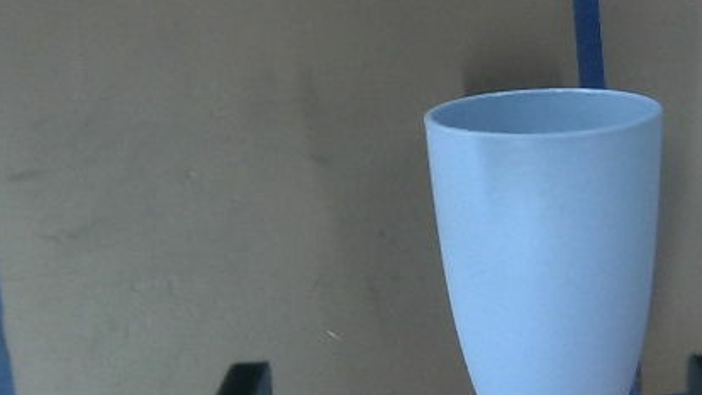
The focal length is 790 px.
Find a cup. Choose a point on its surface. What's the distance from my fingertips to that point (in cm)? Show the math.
Where the fingertips would meet: at (475, 386), depth ≈ 16.0 cm
Cup: at (543, 175), depth ≈ 23.4 cm
Ahead = object depth − fingertip depth = 23.4 − 16.0 = 7.4 cm
Right of the fingertips ≈ 2.6 cm
Down from the fingertips ≈ -3.6 cm
Straight-line distance = √(ahead² + right² + down²) = √(7.4² + 2.6² + (-3.6)²) = 8.6 cm
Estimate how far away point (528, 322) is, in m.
0.246
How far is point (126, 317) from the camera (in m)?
0.302
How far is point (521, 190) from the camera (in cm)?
23.7
